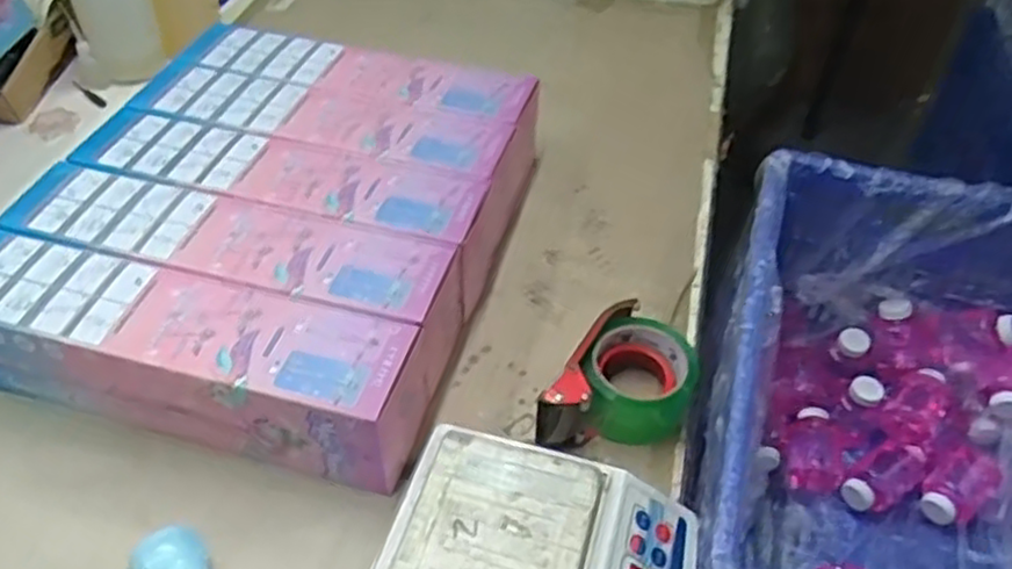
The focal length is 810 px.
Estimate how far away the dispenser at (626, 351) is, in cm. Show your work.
Edges: (539, 395), (692, 395)
True size: about 13.4 cm
Size in pixels = 692 - 539 = 153 px
Depth = focal length * true size / size in pixels = 810 * 13.4 / 153 = 70.9 cm
